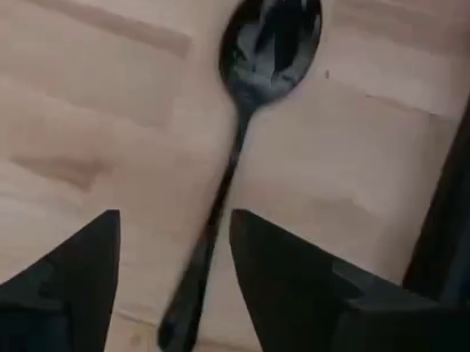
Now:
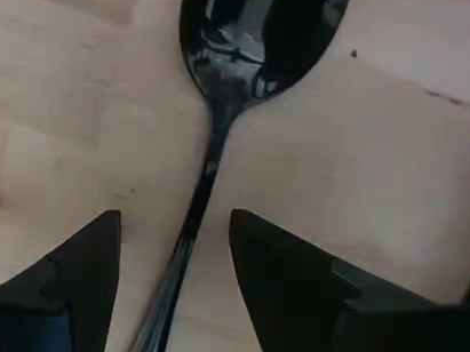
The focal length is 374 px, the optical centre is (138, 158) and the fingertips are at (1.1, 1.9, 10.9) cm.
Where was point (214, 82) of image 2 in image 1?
[240, 90]
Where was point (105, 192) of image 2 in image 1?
[170, 162]
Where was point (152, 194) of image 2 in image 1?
[200, 165]
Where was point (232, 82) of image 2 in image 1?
[252, 89]
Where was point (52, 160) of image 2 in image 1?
[137, 140]
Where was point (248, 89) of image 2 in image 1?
[262, 94]
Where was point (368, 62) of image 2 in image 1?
[338, 79]
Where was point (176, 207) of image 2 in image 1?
[215, 175]
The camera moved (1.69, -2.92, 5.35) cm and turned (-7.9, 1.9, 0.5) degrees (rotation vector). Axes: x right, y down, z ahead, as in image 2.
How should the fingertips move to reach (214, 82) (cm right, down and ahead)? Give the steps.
Match in image 1: (240, 90)
Lens distortion: small
With the camera's turn undone = (240, 90) rotated by (7.9, -1.9, -0.5) degrees = (229, 35)
Shift in y = 35 - 82 = -47 px
Pixels from centre = 35 - 158 = -123 px
Depth = (focal length * move down - pixels from centre * move ahead) / shift = (374 * (-2.92) - (-123) * 5.35) / (-47) = (-1092.08 - (-658.05)) / (-47) = -434.03 / (-47) = 9.2 cm
Right of the camera = (x - centre x) * depth / focal length = (214 - 138) * 9.2 / 374 = 1.9 cm
Down from the camera = (y - centre y) * depth / focal length = (82 - 158) * 9.2 / 374 = -1.9 cm
From the fingertips = (right, down, depth) - fingertips = (1.9, -1.9, 9.2) - (1.1, 1.9, 10.9) = (0.8, -3.8, -1.7) cm
Is that point where the fingertips would close? no
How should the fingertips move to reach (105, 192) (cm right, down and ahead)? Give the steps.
Match in image 1: (170, 162)
Lens distortion: small
With the camera's turn undone = (170, 162) rotated by (7.9, -1.9, -0.5) degrees = (158, 110)
Shift in y = 110 - 192 = -82 px
Pixels from centre = 110 - 158 = -48 px
Depth = (focal length * move down - pixels from centre * move ahead) / shift = (374 * (-2.92) - (-48) * 5.35) / (-82) = (-1092.08 - (-256.8)) / (-82) = -835.28 / (-82) = 10.2 cm
Right of the camera = (x - centre x) * depth / focal length = (105 - 138) * 10.2 / 374 = -0.9 cm
Down from the camera = (y - centre y) * depth / focal length = (192 - 158) * 10.2 / 374 = 0.9 cm
From the fingertips = (right, down, depth) - fingertips = (-0.9, 0.9, 10.2) - (1.1, 1.9, 10.9) = (-2.0, -1.0, -0.7) cm
Is that point where the fingertips would close? maybe
